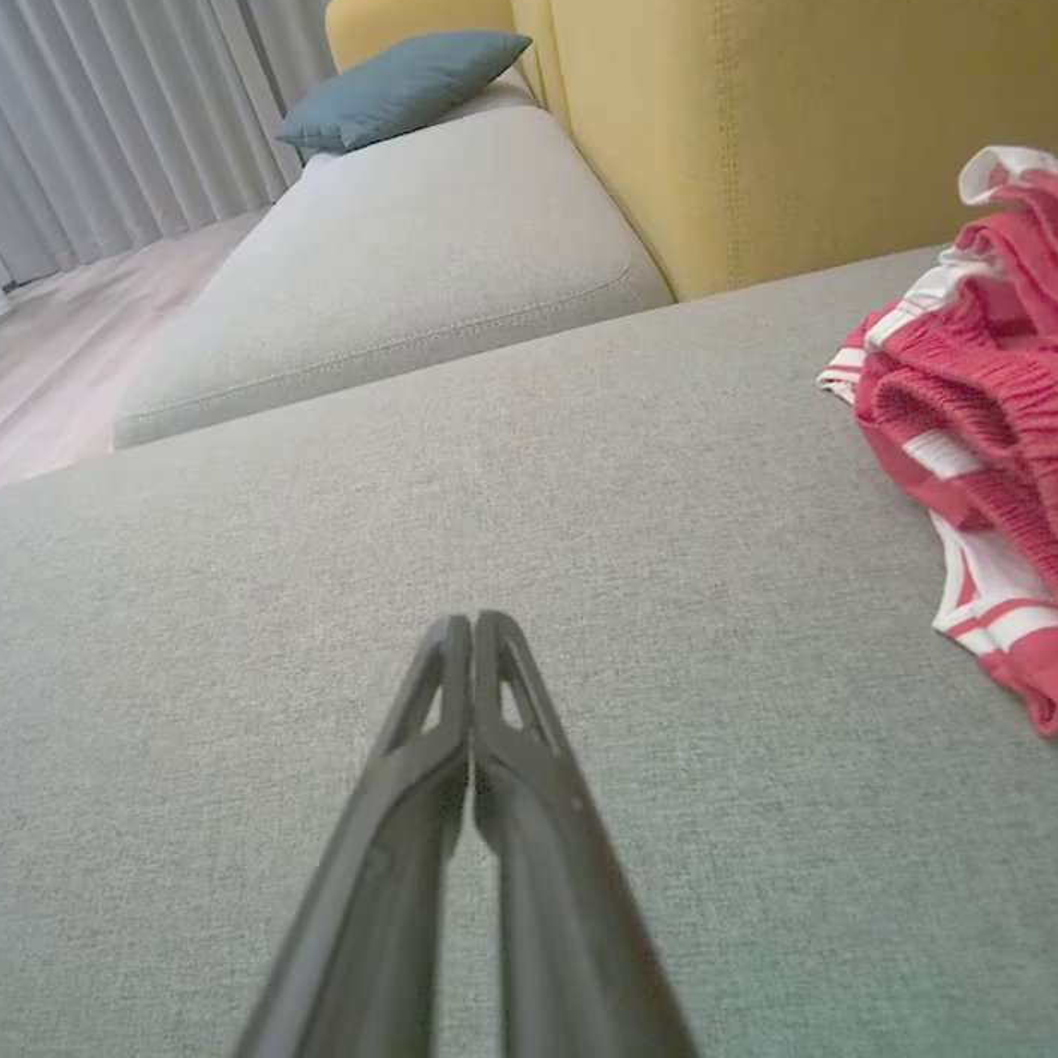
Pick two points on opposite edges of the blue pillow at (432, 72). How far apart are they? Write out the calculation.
True span: about 52.3 cm
Opposite edges: (294, 144), (510, 33)
Span in pixels = sqrt((510 - 294)^2 + (144 - 33)^2) = 243 px
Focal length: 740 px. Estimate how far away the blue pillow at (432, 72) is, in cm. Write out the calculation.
Distance = focal length * true span / span in pixels = 740 * 52.3 / 243 = 159.3 cm
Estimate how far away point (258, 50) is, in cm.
315.5
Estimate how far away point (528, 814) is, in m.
0.070
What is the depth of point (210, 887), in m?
0.222
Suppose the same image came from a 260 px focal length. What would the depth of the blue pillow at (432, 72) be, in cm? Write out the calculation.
Distance = focal length * true span / span in pixels = 260 * 52.3 / 243 = 56.0 cm
